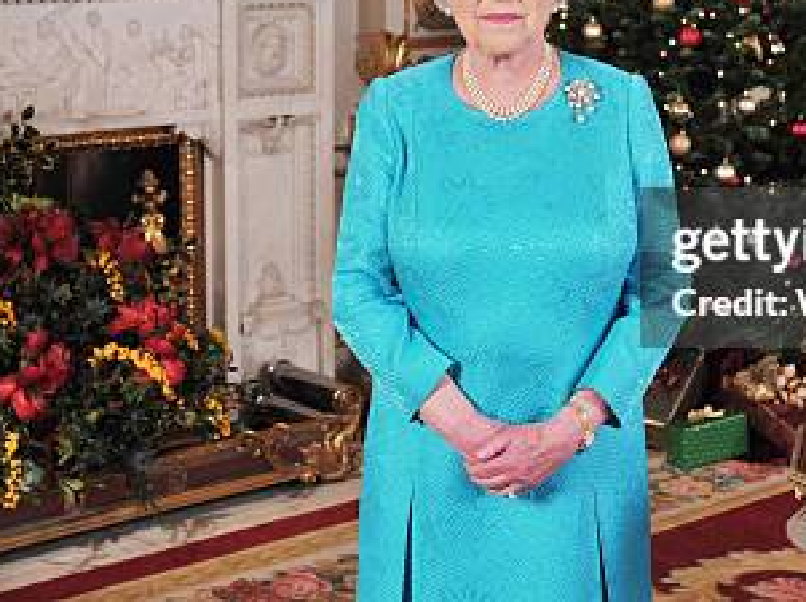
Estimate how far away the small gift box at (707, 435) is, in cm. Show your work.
Edge pixels: (664, 447), (748, 427)
Real size: about 24.8 cm
Apparent size = sqrt((748 - 664)^2 + (447 - 427)^2) = 86 px
Focal length: about 2040 px
Depth = focal length * real size / apparent size = 2040 * 24.8 / 86 = 588.3 cm
